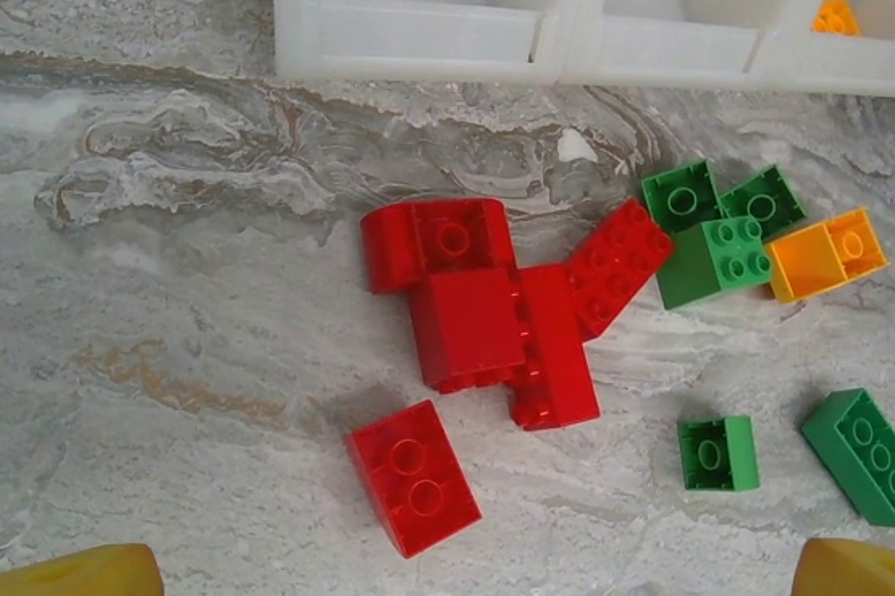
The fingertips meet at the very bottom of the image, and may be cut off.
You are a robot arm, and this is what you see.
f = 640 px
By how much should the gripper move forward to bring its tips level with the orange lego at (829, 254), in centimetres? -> Something like 22.0 cm.
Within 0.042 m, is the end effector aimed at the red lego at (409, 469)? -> no
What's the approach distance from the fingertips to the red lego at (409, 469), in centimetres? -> Looks like 11.7 cm.
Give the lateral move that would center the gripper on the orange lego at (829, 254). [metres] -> 0.169 m right, roughly.
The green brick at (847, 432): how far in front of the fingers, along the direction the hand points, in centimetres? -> 19.2 cm forward.
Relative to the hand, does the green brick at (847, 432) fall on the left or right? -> Going by the photo, right.
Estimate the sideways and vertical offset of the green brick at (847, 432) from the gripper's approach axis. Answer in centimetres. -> You'd move 18.4 cm right and 10.2 cm down.
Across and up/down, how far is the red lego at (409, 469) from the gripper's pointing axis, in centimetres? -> Move the gripper 2.3 cm left and 6.9 cm down.
